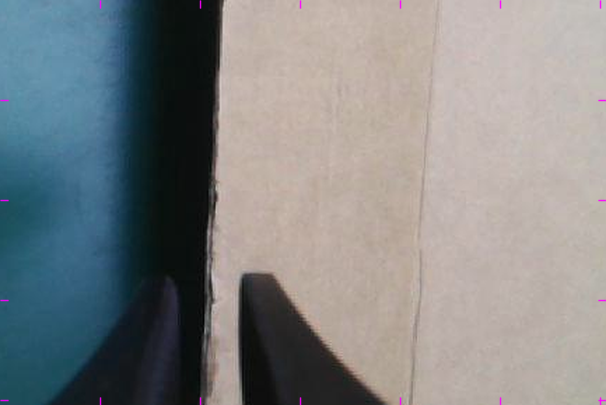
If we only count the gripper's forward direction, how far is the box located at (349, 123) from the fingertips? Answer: 10.0 cm
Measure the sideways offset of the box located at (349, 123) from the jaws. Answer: 4.4 cm right
